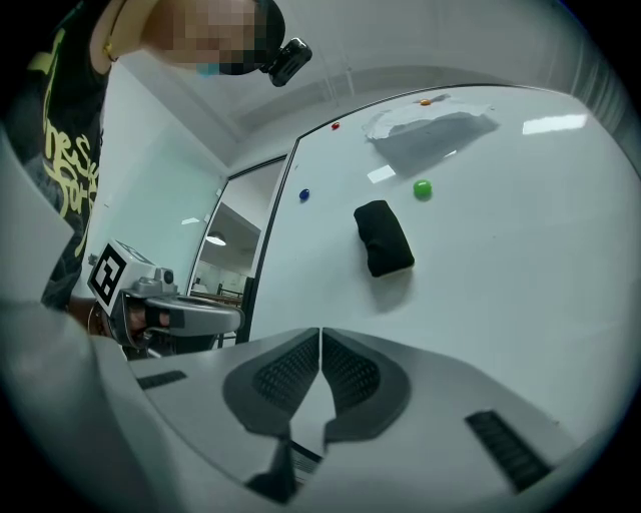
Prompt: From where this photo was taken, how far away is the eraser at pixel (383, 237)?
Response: 7.1 inches

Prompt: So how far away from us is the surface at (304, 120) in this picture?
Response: 47.3 inches

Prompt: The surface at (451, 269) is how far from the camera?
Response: 6.2 inches

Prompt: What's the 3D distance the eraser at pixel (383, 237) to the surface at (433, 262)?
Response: 3.0 inches

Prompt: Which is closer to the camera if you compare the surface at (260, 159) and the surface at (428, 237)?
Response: The surface at (428, 237)

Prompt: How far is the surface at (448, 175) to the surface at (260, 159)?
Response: 62.4 inches

